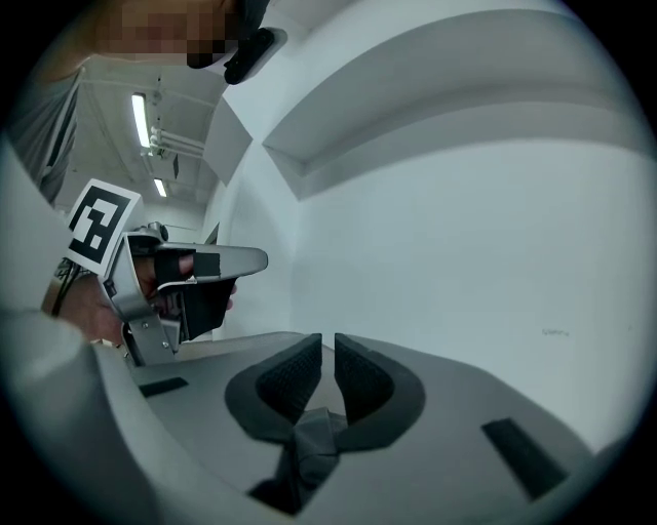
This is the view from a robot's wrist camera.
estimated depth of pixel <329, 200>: 37.6 centimeters
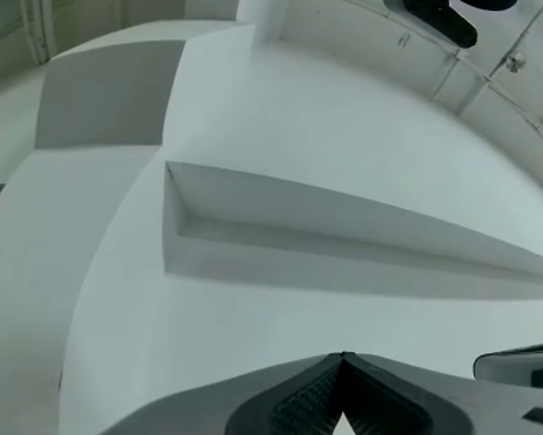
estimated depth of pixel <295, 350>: 32.4 centimeters
